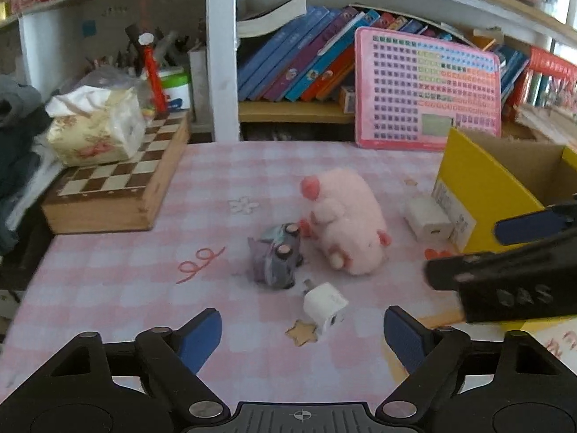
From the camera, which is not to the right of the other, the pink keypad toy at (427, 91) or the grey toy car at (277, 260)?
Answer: the grey toy car
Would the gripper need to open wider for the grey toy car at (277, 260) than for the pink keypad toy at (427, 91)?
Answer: no
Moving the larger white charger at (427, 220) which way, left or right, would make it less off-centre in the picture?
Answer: left
